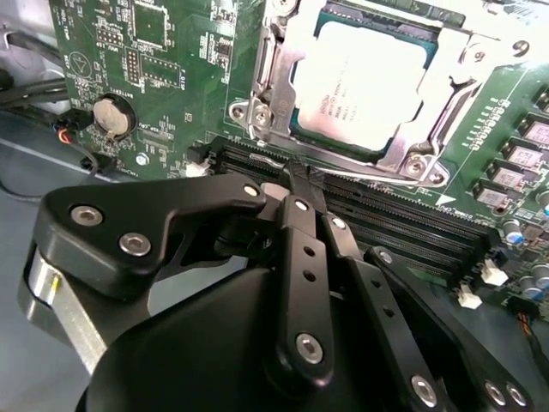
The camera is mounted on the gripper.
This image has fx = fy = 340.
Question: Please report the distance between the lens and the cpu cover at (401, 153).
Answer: 5.5 inches.

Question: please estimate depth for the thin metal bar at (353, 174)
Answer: 6.3 inches.

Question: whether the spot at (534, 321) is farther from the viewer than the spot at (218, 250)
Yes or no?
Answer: Yes.

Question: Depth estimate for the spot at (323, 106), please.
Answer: 5.4 inches.

